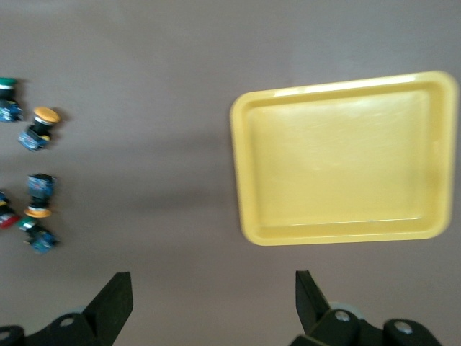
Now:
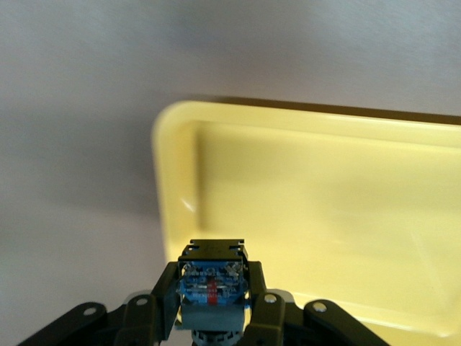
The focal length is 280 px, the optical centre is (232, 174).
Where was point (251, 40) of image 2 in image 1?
[271, 63]
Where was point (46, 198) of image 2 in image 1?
[153, 181]
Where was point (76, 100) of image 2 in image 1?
[181, 110]
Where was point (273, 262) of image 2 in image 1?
[302, 189]
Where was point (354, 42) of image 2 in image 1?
[316, 56]
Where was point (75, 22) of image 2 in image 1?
[185, 70]
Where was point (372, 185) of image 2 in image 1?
[344, 122]
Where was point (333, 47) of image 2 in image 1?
[307, 60]
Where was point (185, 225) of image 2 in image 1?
[247, 169]
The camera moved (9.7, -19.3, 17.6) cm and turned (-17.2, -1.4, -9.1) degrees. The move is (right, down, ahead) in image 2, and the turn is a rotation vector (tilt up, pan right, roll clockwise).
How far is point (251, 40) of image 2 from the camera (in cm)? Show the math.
In image 1: (271, 63)
Lens distortion: small
Corrected for the turn = (271, 63) rotated by (17.2, 1.4, 9.1) degrees = (314, -41)
Shift in y = -41 - 40 = -81 px
Pixels from centre = -41 - 174 = -215 px
Depth = (focal length * move down - pixels from centre * move ahead) / shift = (280 * (-19.3) - (-215) * 17.6) / (-81) = (-5404 - (-3784)) / (-81) = -1620 / (-81) = 20.0 cm
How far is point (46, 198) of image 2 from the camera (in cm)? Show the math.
In image 1: (153, 181)
Lens distortion: small
Corrected for the turn = (153, 181) rotated by (17.2, 1.4, 9.1) degrees = (164, 83)
Shift in x = 164 - 46 = 118 px
Pixels from centre = 164 - 232 = -68 px
Depth = (focal length * move right - pixels from centre * move ahead) / shift = (280 * 9.7 - (-68) * 17.6) / 118 = (2716 - (-1196.8)) / 118 = 3912.8 / 118 = 33.2 cm
